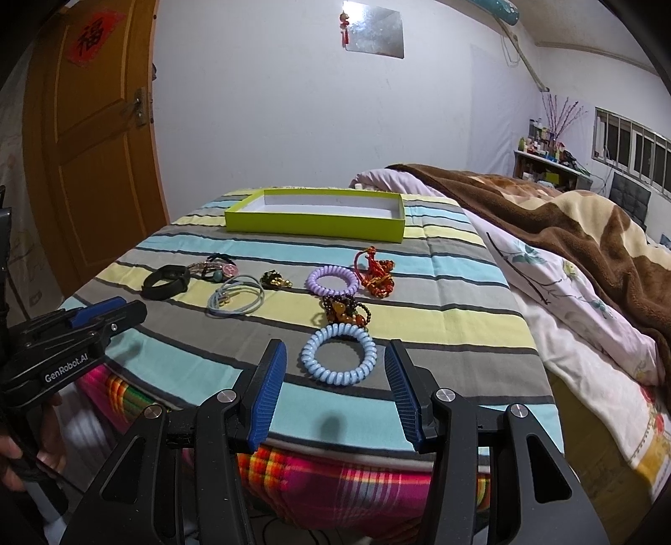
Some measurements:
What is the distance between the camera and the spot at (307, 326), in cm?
21.4
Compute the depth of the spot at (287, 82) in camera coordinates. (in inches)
42.8
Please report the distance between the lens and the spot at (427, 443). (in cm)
6.3
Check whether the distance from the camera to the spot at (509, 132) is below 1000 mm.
no
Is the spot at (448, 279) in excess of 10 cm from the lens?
yes
